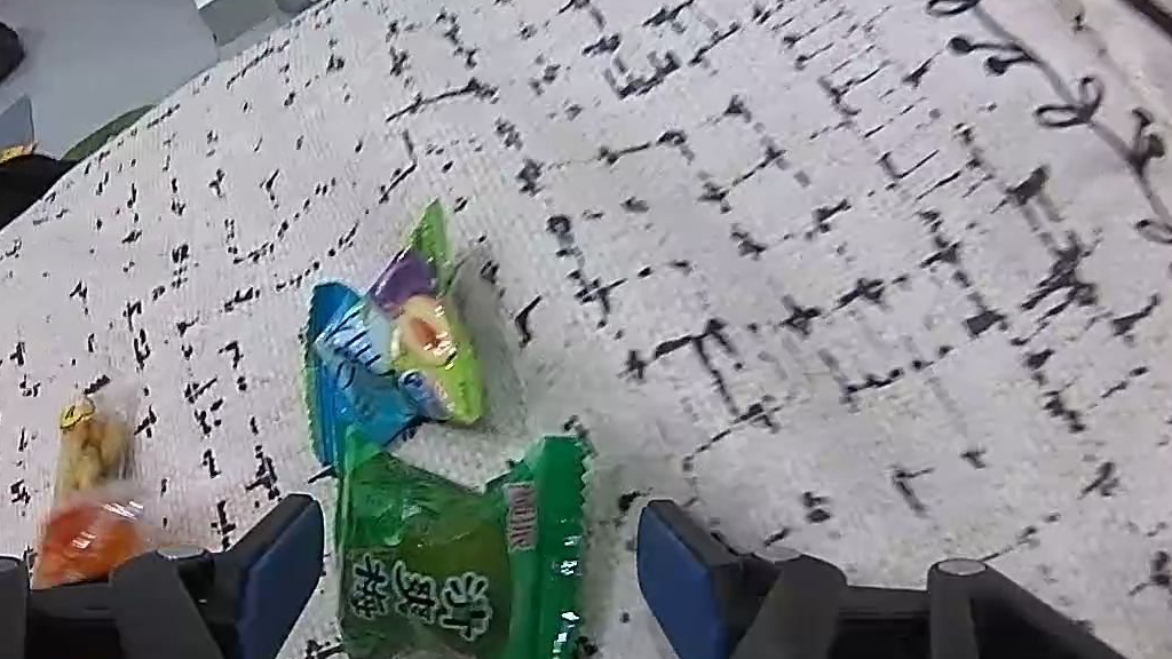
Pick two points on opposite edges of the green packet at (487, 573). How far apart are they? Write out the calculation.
Physical size ≈ 4.7 cm
Endpoints: (340, 573), (579, 573)
Apparent size = 579 - 340 = 239 px
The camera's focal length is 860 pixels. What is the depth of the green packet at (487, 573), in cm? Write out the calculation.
Depth = focal length * physical size / apparent size = 860 * 4.7 / 239 = 16.9 cm
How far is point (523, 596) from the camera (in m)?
0.158
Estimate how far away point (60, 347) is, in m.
0.283
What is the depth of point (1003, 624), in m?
0.074
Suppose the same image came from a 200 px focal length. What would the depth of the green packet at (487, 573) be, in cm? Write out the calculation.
Depth = focal length * physical size / apparent size = 200 * 4.7 / 239 = 3.9 cm
